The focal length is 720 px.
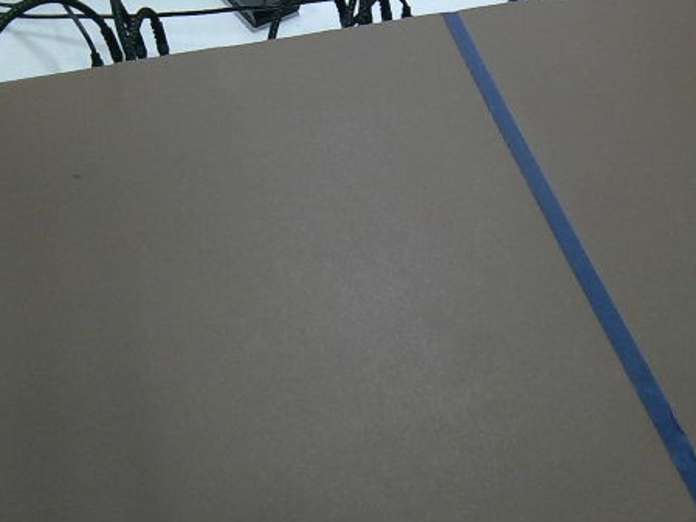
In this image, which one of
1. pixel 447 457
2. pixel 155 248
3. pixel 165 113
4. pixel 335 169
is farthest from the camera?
pixel 165 113

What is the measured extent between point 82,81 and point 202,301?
0.162m

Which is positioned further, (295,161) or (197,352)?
(295,161)

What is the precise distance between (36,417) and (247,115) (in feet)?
0.592

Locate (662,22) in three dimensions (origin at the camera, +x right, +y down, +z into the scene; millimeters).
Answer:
(186, -141, 420)

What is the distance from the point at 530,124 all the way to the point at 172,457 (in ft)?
0.783

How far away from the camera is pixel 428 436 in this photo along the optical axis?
0.271m

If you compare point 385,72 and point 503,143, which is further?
point 385,72

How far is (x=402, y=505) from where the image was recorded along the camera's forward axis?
25.5 centimetres

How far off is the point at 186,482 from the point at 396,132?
0.200m

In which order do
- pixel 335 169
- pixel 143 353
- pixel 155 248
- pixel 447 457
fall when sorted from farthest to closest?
1. pixel 335 169
2. pixel 155 248
3. pixel 143 353
4. pixel 447 457

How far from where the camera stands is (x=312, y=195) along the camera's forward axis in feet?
1.125

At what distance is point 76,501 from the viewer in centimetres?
25.8

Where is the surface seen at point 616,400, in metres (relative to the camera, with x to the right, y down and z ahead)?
(0.106, 0.055, 0.279)

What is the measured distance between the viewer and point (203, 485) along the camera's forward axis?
260mm

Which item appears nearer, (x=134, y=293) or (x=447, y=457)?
(x=447, y=457)

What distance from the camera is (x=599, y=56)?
0.402 meters

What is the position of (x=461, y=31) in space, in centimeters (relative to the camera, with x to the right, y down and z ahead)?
(6.6, -13.3, 41.6)

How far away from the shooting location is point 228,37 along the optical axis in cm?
58.0

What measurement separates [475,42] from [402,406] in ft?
0.757

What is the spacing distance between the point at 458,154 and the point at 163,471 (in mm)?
203

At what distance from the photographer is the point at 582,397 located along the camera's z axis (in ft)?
0.918

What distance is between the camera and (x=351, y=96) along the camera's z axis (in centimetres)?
38.4
